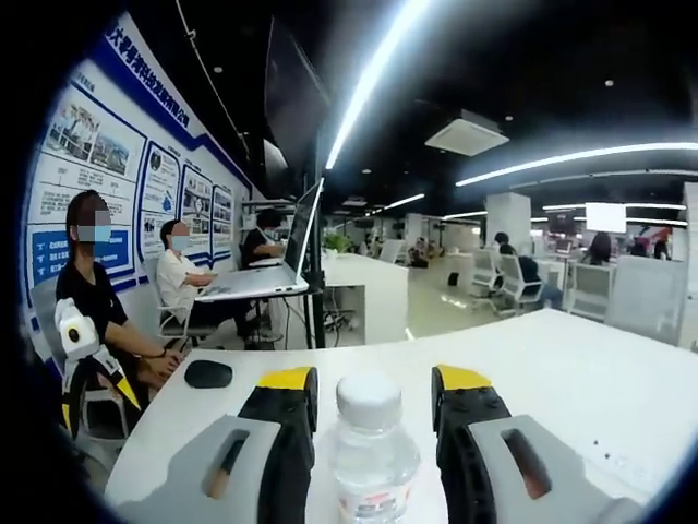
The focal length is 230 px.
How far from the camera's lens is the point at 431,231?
5253mm

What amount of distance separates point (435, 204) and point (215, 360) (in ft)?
17.69

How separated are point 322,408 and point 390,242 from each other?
2669 millimetres

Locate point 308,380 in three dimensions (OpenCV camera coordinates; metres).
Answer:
(-0.028, 0.050, 0.089)

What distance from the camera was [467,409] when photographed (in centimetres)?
7.2

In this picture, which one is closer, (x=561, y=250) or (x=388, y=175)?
(x=561, y=250)

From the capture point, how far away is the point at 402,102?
95.20 inches

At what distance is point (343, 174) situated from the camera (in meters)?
5.03

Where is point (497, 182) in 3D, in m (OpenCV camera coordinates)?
(2.732, -1.810, 4.319)

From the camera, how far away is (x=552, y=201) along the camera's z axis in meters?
3.74

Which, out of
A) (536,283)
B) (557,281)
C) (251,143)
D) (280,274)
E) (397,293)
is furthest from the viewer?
(251,143)

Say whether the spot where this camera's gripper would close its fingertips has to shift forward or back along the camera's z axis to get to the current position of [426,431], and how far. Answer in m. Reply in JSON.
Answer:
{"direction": "forward", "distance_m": 0.118}

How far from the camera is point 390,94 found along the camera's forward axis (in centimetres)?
227.4

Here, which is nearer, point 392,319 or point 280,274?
point 280,274

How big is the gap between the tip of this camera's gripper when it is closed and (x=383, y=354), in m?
0.38

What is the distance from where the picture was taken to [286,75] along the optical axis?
0.40m

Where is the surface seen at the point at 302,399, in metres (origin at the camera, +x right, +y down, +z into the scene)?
(-0.026, 0.050, 0.073)

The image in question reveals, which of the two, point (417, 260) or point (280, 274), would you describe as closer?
point (280, 274)

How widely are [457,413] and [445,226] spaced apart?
5453mm

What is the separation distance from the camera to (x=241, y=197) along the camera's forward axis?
13.917 feet

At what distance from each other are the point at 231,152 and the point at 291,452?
444.2cm

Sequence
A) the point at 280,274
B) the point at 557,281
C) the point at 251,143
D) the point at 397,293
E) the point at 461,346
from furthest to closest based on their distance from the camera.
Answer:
the point at 251,143, the point at 557,281, the point at 397,293, the point at 280,274, the point at 461,346

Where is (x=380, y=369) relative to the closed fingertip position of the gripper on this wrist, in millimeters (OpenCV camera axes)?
(3, 145, 289)

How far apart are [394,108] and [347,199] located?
2.79 metres

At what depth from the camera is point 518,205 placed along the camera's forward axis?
4120 millimetres

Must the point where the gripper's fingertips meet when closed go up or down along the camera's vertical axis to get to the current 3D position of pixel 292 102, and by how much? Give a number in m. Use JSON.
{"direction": "up", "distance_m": 0.481}

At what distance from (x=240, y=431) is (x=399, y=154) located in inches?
180.25
